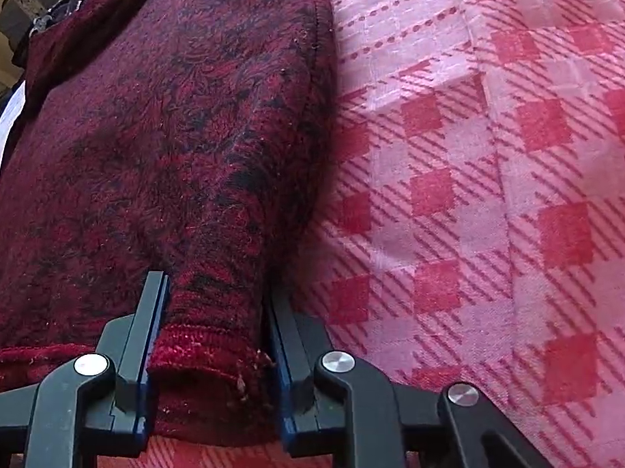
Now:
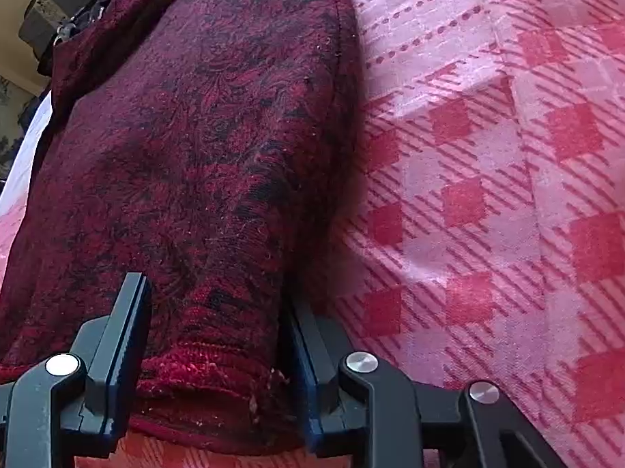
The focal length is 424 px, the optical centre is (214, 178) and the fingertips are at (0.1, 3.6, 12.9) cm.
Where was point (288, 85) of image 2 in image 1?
[266, 77]
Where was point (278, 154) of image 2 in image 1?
[255, 144]
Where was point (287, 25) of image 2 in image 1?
[265, 20]
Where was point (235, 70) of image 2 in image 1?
[212, 63]
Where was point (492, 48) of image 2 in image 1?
[466, 47]
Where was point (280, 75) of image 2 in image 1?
[258, 67]
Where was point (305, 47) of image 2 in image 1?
[282, 40]
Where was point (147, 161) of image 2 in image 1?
[118, 149]
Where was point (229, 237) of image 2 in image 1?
[210, 223]
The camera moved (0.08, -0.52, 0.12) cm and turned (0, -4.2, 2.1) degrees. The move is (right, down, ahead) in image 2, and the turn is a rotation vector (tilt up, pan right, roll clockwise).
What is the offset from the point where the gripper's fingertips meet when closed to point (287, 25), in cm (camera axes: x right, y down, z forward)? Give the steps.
Match in image 1: (265, 20)
Lens distortion: small
With the camera's turn undone = (265, 20) rotated by (0, 4.2, -2.1) degrees = (291, 16)
Disparity in y = 16 − 25 = -9 px, too small to triangulate
Depth ≈ 17.6 cm
Right of the camera ≈ 3.2 cm
Down from the camera ≈ -6.7 cm
From the fingertips = (right, down, depth) − fingertips = (3.2, -6.7, 17.6) − (0.1, 3.6, 12.9) = (3.1, -10.3, 4.7) cm
Would closing now pinch that exact spot? no
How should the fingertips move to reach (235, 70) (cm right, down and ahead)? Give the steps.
Match in image 1: (212, 63)
Lens distortion: small
With the camera's turn undone = (212, 63) rotated by (0, 4.2, -2.1) degrees = (239, 62)
Disparity in y = 62 − 70 = -8 px, too small to triangulate
Depth ≈ 18.9 cm
Right of the camera = (x − centre x) × depth / focal length = (235 − 214) × 18.9 / 424 = 0.9 cm
Down from the camera = (y − centre y) × depth / focal length = (70 − 178) × 18.9 / 424 = -4.8 cm
From the fingertips = (right, down, depth) − fingertips = (0.9, -4.8, 18.9) − (0.1, 3.6, 12.9) = (0.8, -8.4, 6.0) cm
Would closing now pinch that exact spot? no
